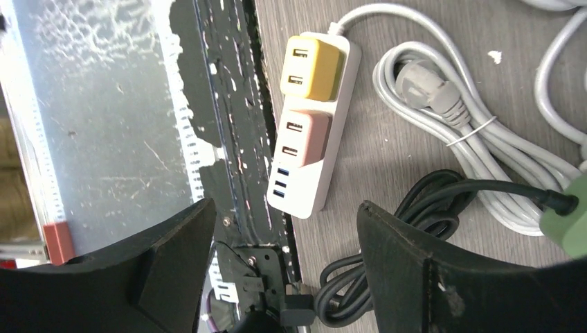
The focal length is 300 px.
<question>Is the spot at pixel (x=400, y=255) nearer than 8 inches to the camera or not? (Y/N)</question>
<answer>Y.</answer>
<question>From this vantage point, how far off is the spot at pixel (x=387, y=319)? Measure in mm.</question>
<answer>Maybe 102 millimeters.</answer>
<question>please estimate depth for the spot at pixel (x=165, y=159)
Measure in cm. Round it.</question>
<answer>39 centimeters from the camera.</answer>
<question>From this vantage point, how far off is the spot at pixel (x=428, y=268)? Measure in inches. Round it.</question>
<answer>It's 3 inches away.</answer>
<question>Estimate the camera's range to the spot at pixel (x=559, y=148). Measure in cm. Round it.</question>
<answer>Estimated at 20 centimeters.</answer>
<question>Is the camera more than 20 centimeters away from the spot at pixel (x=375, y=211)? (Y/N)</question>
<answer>N.</answer>
